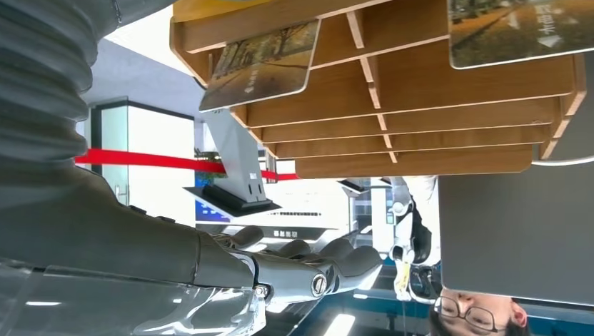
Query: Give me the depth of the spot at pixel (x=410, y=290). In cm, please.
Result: Roughly 206 centimeters.
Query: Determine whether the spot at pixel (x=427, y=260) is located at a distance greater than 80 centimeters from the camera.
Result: Yes.
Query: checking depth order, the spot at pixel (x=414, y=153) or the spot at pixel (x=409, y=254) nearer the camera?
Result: The spot at pixel (x=414, y=153).
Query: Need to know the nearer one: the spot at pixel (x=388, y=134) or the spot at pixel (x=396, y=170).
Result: The spot at pixel (x=388, y=134).
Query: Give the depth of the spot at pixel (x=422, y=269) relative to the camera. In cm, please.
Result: Roughly 205 centimeters.
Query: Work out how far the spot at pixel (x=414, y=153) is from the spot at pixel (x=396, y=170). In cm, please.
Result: Roughly 2 centimeters.
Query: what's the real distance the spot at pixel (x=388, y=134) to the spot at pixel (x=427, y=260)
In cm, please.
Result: Roughly 199 centimeters.
